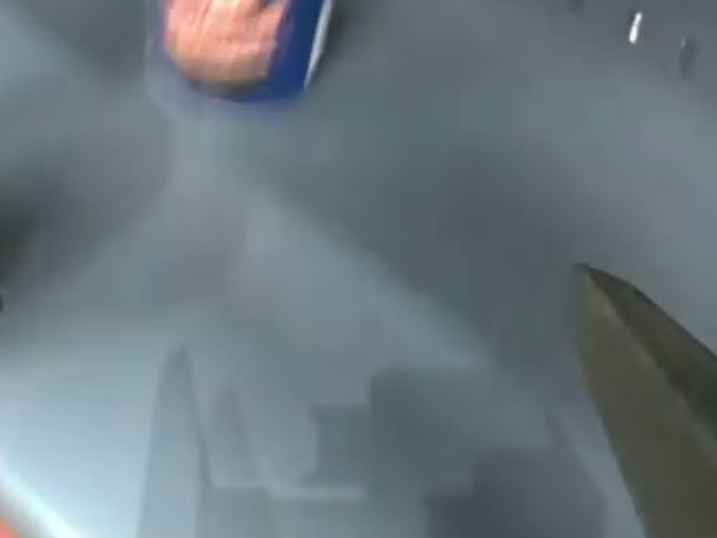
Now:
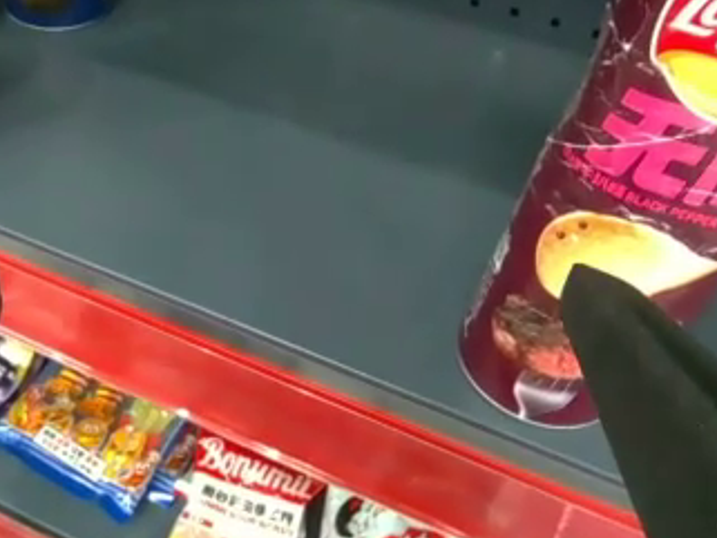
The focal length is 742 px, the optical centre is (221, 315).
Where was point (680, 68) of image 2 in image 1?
out of view
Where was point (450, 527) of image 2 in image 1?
out of view
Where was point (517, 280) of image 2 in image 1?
out of view
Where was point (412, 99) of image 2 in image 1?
out of view
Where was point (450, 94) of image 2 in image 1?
out of view
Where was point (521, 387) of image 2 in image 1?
out of view
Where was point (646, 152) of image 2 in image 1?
out of view
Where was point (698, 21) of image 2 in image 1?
out of view
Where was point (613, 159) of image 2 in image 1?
out of view
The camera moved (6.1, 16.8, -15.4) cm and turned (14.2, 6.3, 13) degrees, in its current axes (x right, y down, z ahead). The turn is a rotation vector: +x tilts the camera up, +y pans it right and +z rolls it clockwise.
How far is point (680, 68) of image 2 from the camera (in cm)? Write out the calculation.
In image 1: out of view, so can't triangulate
Estimated depth ≈ 17.6 cm
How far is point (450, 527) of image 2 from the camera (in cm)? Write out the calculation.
In image 1: out of view, so can't triangulate
Estimated depth ≈ 28.9 cm
